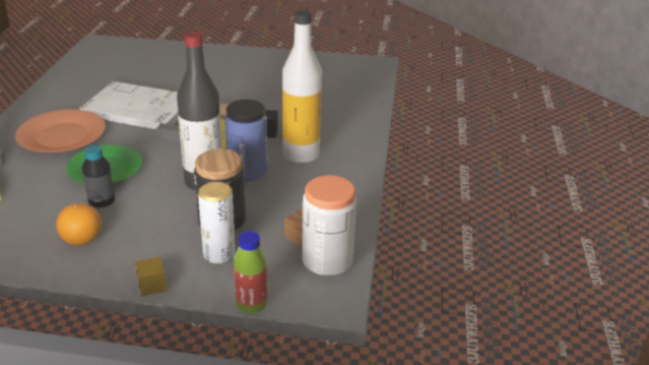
Input: Looking at this photo, what's the depth of the jar located at (328, 225)? Round it.
Output: Around 1.1 m.
Input: Distance from camera to point (345, 268): does it exceed 2 m?
Output: No
Input: Hey, which is nearer the camera, the can located at (217, 222) or the book located at (134, 105)?
Output: Should be the can.
Input: For point (110, 186) and point (65, 334), which is farther from the camera?
Output: The more distant is point (65, 334).
Input: Point (249, 273) further away than point (495, 131)?
Output: No
Input: What's the camera's distance to point (339, 240)? Round it.
Output: Approximately 1.1 m.
Input: I want to know how far point (308, 159) is from the camera. Round it.
Output: 1.5 m from the camera.
Input: If you stretched a string from point (345, 268) straight to the can located at (217, 222), how long would it be? Round it.
Output: 0.2 m
